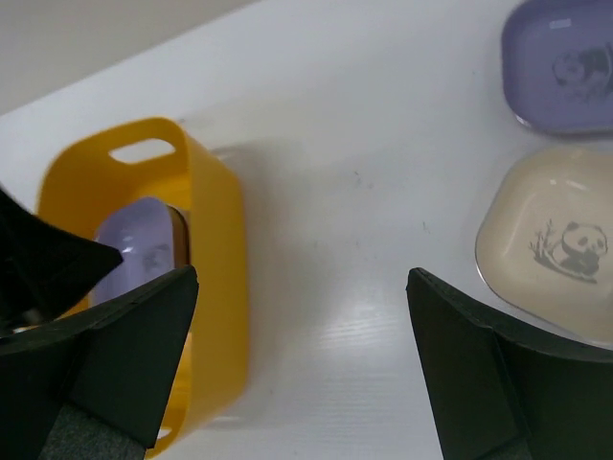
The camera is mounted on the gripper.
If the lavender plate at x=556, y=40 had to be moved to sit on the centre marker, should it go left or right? left
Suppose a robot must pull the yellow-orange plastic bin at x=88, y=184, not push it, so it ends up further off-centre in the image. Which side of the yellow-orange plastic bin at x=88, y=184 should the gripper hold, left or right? left
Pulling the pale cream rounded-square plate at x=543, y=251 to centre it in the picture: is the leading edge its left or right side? left
